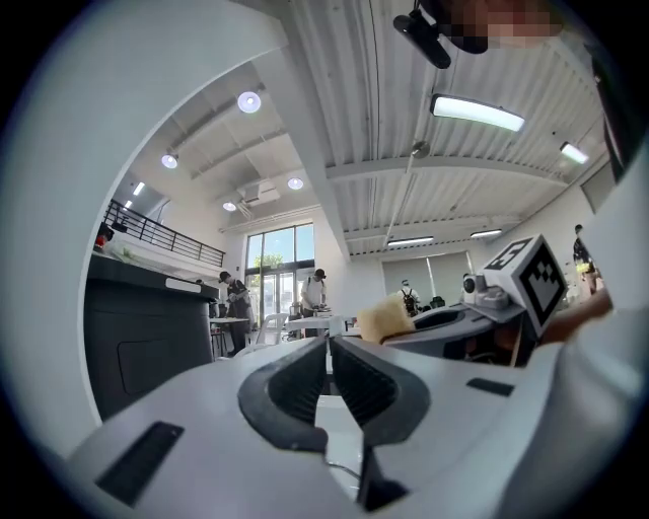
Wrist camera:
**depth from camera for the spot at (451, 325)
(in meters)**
0.105 meters

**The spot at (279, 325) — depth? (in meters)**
1.237 meters

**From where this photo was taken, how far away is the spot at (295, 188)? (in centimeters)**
496.7 centimeters

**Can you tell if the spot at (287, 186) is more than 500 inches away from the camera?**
no

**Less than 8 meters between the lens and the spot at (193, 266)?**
yes

